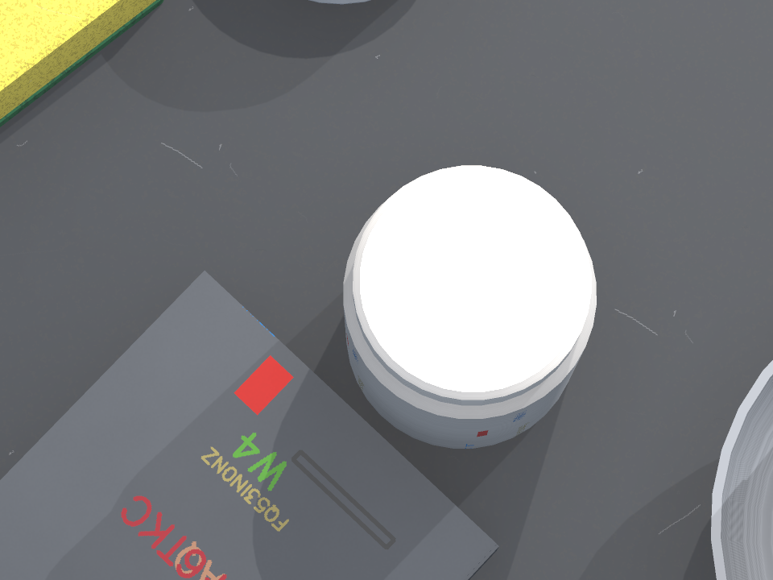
lens-to-jar located at column 467, row 306 distance (centimeters) = 71.3
the surface at column 753, row 488 range from camera (centimeters) = 77.7
the surface at column 171, row 118 depth from viewpoint (centimeters) = 82.1
the surface at column 140, row 371 observed depth (centimeters) = 78.8
distance from camera to the surface at column 505, row 319 (centimeters) = 71.2
the surface at column 200, row 372 distance from viewpoint (centimeters) = 78.8
the jar located at column 467, row 306 distance from the surface at column 200, row 372 (centimeters) = 11.3
